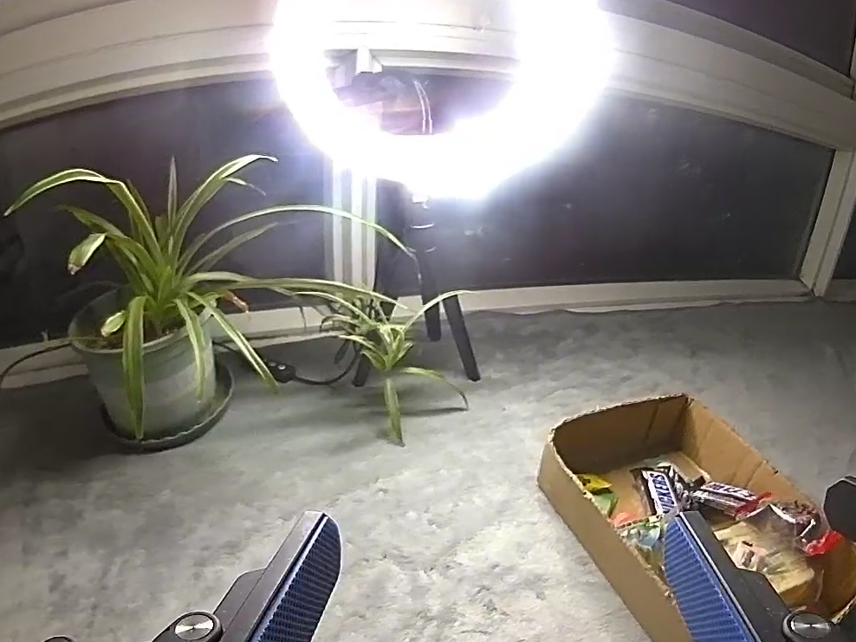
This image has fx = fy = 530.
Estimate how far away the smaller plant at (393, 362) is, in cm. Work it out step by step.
True size ~ 14.1 cm
Edges: (389, 299), (400, 444)
Size in pixels = sqrt((400 - 389)**2 + (444 - 299)**2) = 145 px
Depth = focal length * true size / size in pixels = 530 * 14.1 / 145 = 51.5 cm
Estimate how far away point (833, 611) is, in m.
0.35
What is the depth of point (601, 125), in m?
0.65
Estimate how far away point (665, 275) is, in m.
0.84
